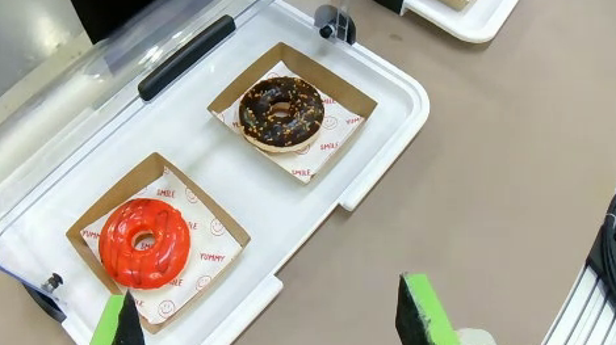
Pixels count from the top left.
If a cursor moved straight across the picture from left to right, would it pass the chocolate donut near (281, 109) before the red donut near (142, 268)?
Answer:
No.
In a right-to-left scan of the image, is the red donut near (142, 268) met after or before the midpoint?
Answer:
After.
